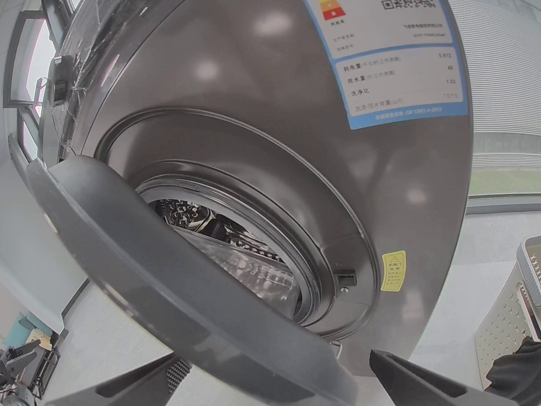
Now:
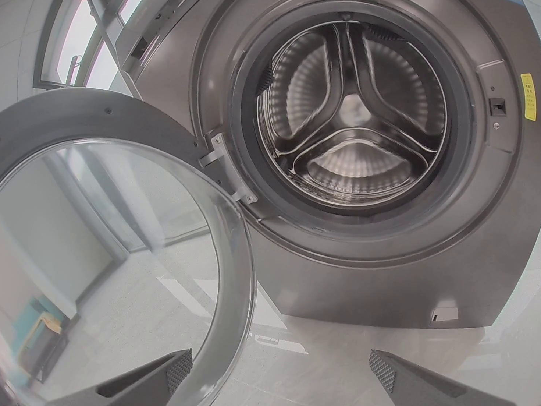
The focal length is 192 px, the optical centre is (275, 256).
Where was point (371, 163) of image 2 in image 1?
hidden
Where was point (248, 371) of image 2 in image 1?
[205, 392]
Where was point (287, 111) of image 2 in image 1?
hidden
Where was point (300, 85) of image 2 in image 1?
hidden
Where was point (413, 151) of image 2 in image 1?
hidden
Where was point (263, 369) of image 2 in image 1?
[215, 391]
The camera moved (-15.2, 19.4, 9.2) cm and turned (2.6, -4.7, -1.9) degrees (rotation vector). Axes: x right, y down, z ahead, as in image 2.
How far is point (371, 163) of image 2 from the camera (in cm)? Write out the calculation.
In image 1: hidden, so can't triangulate
Depth by eye: about 44.9 cm
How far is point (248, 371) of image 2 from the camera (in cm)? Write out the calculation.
In image 1: (205, 392)
Lens distortion: too large to triangulate
Depth by eye: about 51.5 cm
